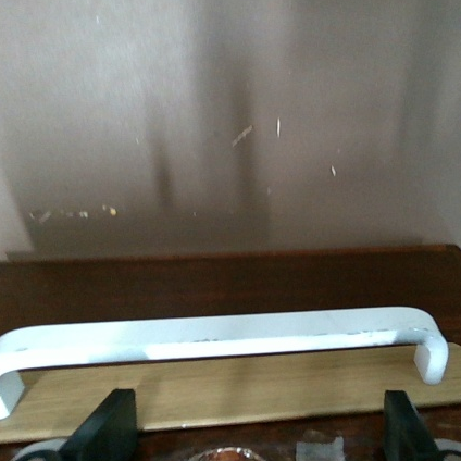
In the gripper's own frame, what is the left/right and up/down move toward the handle at column 210, row 341 in inches? No need to be exact.
Left: 1 inch; up: 1 inch.
